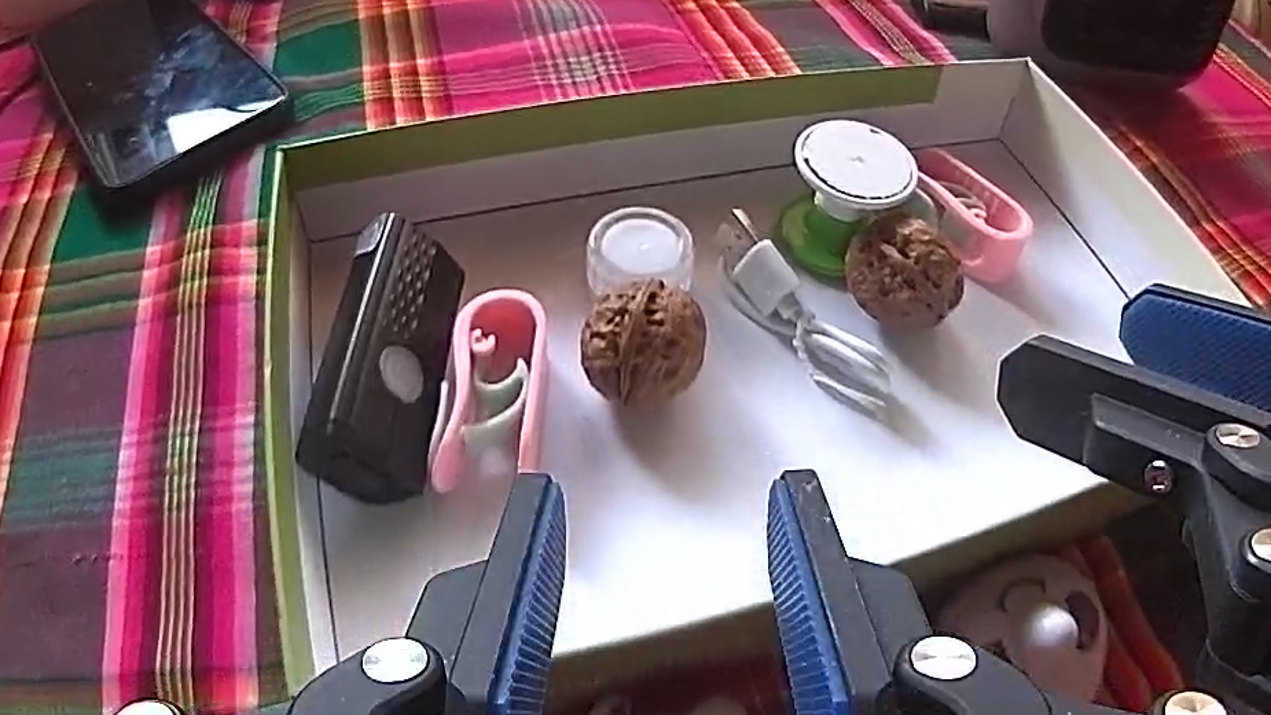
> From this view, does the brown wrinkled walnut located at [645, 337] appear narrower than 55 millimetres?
Yes
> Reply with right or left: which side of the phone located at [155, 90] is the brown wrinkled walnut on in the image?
right
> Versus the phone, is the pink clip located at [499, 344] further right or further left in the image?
right
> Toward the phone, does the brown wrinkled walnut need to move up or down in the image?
up
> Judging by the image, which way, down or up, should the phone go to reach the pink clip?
down
